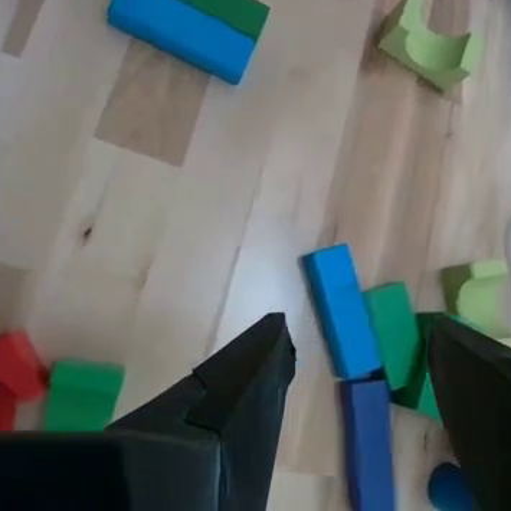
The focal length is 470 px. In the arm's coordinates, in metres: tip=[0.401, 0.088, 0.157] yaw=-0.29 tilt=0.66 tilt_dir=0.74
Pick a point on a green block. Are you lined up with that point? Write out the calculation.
Green block: pixel (85, 382)
Where the gripper would land if lowered straight down: (230, 341)
Gap right in the image ≈ -0.069 m
Gap up in the image ≈ -0.018 m
Image right, in the arm's axes = (cos(yaw), sin(yaw)) = (cos(-0.29), sin(-0.29)) = (0.958, -0.286)
Image up, in the arm's axes = (-sin(yaw), cos(yaw)) = (0.286, 0.958)
Move = gap right · image right + gap up · image up = -0.069 · (0.958, -0.286) + (-0.018) · (0.286, 0.958) = (-0.071, 0.002) m
New position = tip + move = (0.401, 0.088) + (-0.071, 0.002) = (0.330, 0.090) m
Distance to move = √((-0.071)² + 0.002²) = 0.071 m
Lined up (within 0.02 m)? 0.071 ≥ 0.02, so no
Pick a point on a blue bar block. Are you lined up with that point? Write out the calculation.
Blue bar block: pixel (328, 267)
Where the gripper would land if lowered straight down: (230, 341)
Gap right in the image ≈ 0.052 m
Gap up in the image ≈ 0.043 m
Image right, in the arm's axes = (cos(yaw), sin(yaw)) = (cos(-0.29), sin(-0.29)) = (0.958, -0.286)
Image up, in the arm's axes = (-sin(yaw), cos(yaw)) = (0.286, 0.958)
Move = gap right · image right + gap up · image up = 0.052 · (0.958, -0.286) + 0.043 · (0.286, 0.958) = (0.062, 0.026) m
New position = tip + move = (0.401, 0.088) + (0.062, 0.026) = (0.463, 0.114) m
Distance to move = √(0.062² + 0.026²) = 0.067 m
Lined up (within 0.02 m)? 0.067 ≥ 0.02, so no
